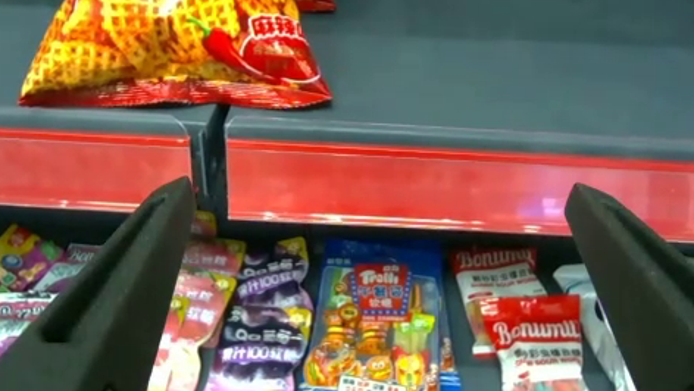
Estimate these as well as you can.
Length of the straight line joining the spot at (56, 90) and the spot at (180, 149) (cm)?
5.9
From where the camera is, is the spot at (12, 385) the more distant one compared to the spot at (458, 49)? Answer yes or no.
No
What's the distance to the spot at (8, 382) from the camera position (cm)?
6.7
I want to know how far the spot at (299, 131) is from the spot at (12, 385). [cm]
15.5
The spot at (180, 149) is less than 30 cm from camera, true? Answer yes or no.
Yes
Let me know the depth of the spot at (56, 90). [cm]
21.1
